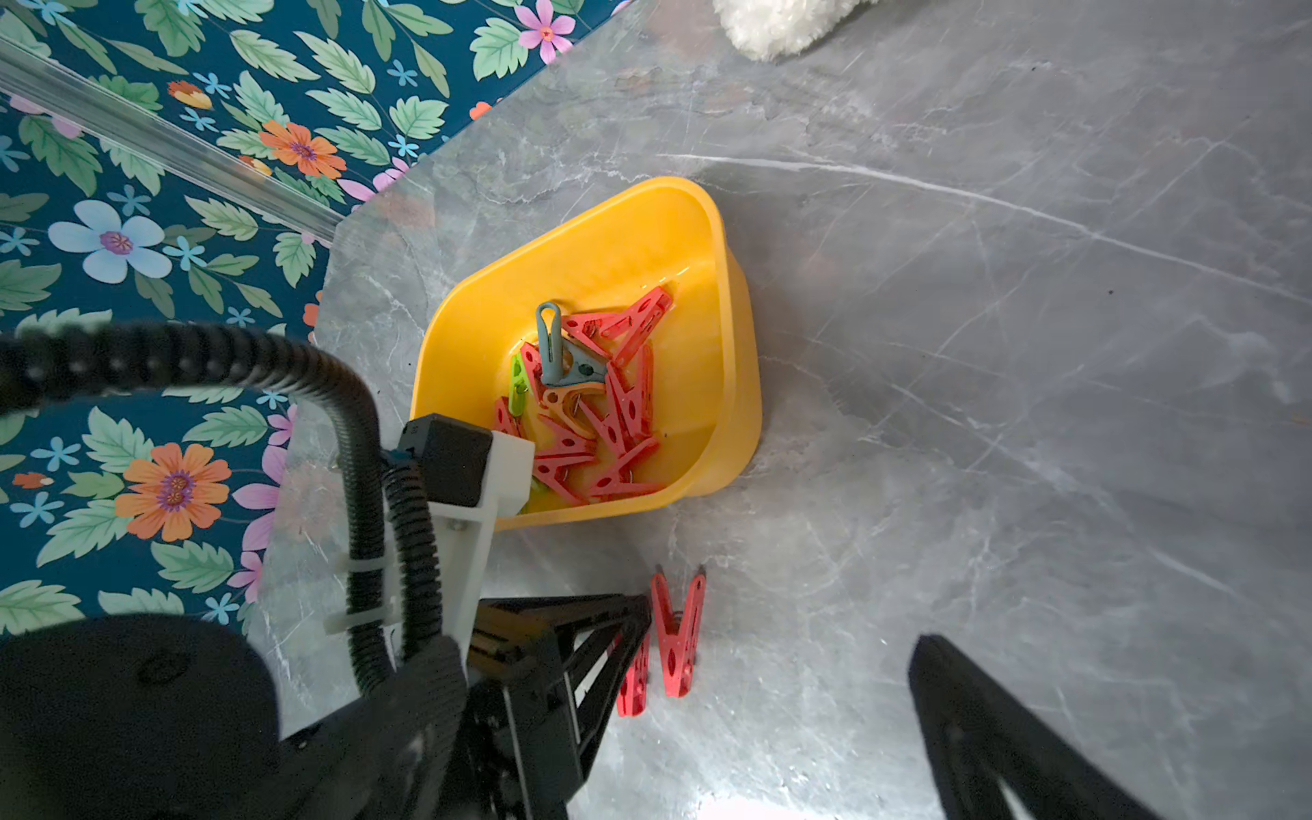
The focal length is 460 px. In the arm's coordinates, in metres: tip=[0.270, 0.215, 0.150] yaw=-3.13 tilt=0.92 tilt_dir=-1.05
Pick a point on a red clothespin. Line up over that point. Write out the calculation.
Red clothespin: pixel (674, 639)
Spot straight below the gripper: (846, 607)
Offset right in the picture: about -0.085 m
Offset up in the picture: about -0.018 m
Picture right, in the arm's axes = (cos(yaw), sin(yaw)) = (cos(-3.13), sin(-3.13)) = (-1.000, -0.012)
Picture up, in the arm's axes = (-sin(yaw), cos(yaw)) = (0.012, -1.000)
Move = offset right * picture right + offset up * picture up = -0.085 * (-1.000, -0.012) + (-0.018) * (0.012, -1.000) = (0.085, 0.019) m
Goal = tip + move = (0.270, 0.215) + (0.085, 0.019) = (0.355, 0.234) m
Distance to move = sqrt(0.085^2 + 0.019^2) = 0.087 m
Lined up before moving (within 0.02 m)? 0.087 >= 0.02, so no
